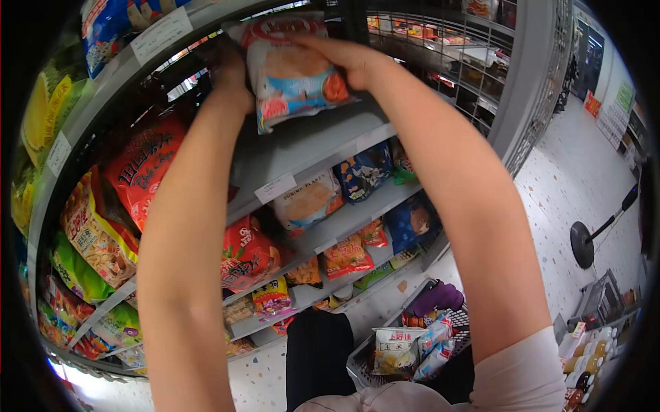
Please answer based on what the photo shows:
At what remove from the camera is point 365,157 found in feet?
1.380

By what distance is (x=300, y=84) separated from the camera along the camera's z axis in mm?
220

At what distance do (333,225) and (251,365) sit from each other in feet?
2.923

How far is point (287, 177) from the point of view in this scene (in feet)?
0.849

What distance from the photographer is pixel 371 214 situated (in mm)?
468

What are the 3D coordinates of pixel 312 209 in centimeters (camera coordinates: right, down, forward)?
(-4.3, 0.8, 42.2)

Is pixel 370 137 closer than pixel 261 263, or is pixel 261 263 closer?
pixel 370 137

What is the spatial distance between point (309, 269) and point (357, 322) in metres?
0.438

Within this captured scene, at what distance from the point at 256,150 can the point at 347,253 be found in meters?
0.393

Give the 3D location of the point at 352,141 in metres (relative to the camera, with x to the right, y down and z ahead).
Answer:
(0.025, -0.088, 0.282)

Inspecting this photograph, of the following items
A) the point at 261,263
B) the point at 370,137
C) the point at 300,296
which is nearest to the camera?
the point at 370,137

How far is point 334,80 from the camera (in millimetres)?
240

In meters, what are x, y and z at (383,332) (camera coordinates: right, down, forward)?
(0.159, 0.407, 0.577)

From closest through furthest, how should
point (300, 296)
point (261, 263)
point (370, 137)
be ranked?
point (370, 137) < point (261, 263) < point (300, 296)

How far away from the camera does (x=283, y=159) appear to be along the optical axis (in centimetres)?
29.1

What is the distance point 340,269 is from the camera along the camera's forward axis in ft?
2.034

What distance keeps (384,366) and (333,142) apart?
0.691m

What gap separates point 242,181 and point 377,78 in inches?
8.94

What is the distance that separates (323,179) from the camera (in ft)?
1.293

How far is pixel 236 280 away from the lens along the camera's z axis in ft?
0.997

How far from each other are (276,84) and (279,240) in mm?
336
